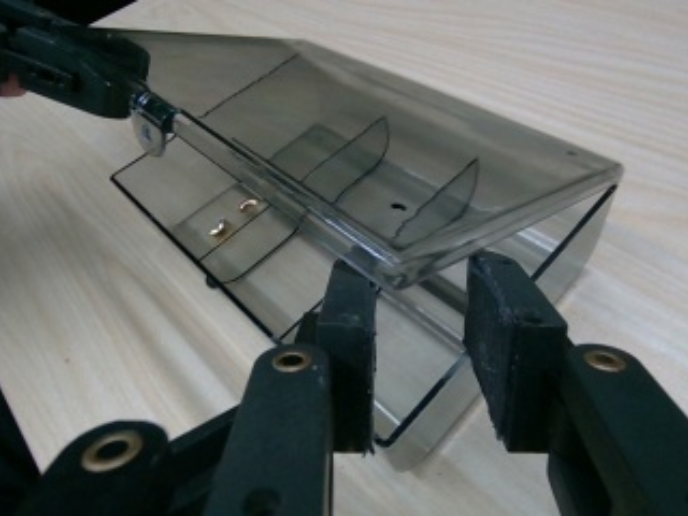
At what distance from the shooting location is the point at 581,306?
18.1 centimetres

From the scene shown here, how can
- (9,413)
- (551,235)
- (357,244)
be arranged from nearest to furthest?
(357,244) < (551,235) < (9,413)

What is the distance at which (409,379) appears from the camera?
179 mm

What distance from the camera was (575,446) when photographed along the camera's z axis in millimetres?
66

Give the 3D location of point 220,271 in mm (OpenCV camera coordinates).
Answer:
(-60, 7, 235)

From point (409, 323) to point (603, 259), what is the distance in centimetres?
8.8

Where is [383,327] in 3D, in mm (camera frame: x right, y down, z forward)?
(17, 29, 195)

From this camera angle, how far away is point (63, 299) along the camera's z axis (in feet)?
0.82

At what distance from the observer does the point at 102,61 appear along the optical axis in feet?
0.63

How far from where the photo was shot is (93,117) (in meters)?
0.36

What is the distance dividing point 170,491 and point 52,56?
0.610 ft

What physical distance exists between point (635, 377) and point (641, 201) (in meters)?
0.18

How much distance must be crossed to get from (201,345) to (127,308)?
49mm

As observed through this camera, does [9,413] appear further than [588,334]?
Yes

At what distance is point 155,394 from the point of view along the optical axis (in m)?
0.20

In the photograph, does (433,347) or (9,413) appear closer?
(433,347)

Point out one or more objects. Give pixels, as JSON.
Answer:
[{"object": "dividers", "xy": [351, 151]}]

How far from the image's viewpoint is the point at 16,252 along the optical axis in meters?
0.28
